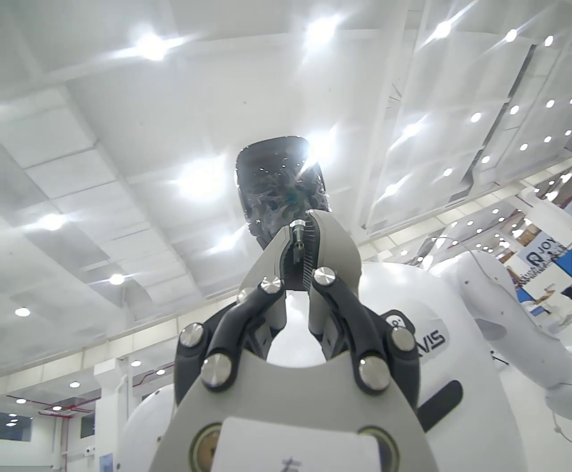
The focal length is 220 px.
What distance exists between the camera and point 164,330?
13.134 ft

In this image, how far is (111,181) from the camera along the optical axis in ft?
9.505

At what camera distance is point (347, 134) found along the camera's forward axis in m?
3.398

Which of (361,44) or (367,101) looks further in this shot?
(367,101)

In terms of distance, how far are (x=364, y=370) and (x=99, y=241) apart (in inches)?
181.32

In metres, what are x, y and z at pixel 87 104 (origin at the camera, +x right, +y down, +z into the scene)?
(-2.565, -1.501, 2.397)

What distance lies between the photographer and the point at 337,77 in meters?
2.845

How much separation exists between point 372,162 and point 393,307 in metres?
3.952

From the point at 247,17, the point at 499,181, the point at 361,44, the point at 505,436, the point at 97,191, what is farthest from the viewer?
the point at 499,181

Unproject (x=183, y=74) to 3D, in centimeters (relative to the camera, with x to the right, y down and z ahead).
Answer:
(-132.4, -182.2, 245.0)

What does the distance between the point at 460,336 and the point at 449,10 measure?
13.588 feet

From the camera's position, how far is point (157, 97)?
253.0cm

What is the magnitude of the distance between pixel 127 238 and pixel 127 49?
8.763 ft

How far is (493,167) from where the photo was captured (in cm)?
459.1

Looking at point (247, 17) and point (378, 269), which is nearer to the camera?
point (378, 269)

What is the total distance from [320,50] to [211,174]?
7.267 ft

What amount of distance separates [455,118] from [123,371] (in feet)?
24.475

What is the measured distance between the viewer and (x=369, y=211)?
4.587 m

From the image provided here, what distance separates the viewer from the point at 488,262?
1.083 feet

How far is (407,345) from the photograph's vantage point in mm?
67

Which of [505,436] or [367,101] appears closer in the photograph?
[505,436]

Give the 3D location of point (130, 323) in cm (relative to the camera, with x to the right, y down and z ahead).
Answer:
(-325.0, 194.5, 402.5)

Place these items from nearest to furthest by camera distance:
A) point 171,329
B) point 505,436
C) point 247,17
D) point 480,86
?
point 505,436 < point 247,17 < point 480,86 < point 171,329
